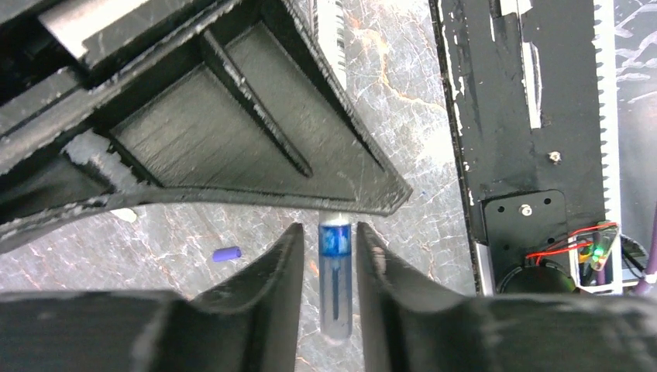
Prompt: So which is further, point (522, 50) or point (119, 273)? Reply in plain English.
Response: Point (119, 273), by depth.

